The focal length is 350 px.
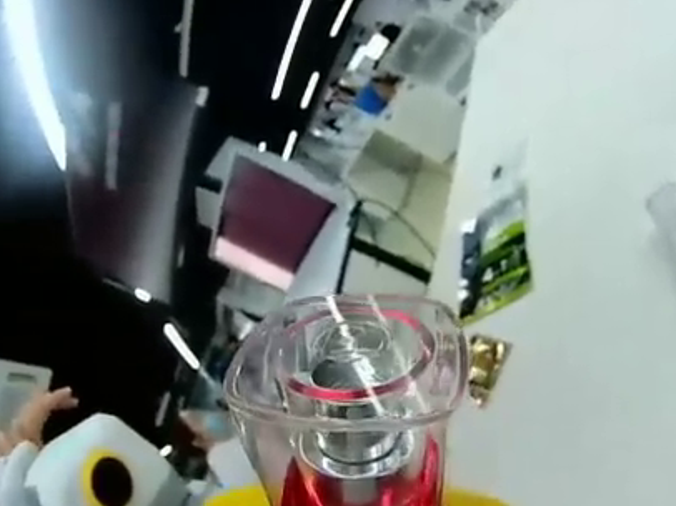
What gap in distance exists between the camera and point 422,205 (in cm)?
316.3

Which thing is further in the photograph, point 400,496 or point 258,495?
point 258,495

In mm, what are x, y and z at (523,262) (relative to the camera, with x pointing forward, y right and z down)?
(310, 178, 2)

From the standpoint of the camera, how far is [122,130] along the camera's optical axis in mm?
546

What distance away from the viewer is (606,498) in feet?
0.385

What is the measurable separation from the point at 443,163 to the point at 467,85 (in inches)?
52.84

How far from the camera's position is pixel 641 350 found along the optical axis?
14.9 cm

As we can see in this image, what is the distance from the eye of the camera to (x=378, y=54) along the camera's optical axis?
4312mm

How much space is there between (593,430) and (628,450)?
0.032 metres

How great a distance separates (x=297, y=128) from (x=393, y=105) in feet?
8.722

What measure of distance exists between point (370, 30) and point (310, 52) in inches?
35.88

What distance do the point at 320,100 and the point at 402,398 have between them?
534.7cm

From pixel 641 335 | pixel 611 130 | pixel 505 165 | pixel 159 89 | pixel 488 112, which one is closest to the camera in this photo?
pixel 641 335

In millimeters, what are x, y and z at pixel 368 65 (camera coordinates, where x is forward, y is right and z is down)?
(4427, 377, -2642)

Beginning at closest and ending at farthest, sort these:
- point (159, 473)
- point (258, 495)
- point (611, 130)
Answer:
point (258, 495)
point (159, 473)
point (611, 130)

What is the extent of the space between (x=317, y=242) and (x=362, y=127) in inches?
104.77

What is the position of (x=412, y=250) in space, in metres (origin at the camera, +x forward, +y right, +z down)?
(2.867, 0.604, -0.029)

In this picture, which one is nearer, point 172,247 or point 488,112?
point 488,112

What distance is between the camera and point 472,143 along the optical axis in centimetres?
58.8

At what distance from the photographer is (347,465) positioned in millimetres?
57

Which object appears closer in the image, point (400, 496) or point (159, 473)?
point (400, 496)

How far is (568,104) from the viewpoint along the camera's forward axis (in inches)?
13.25

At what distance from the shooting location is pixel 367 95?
2.847 meters
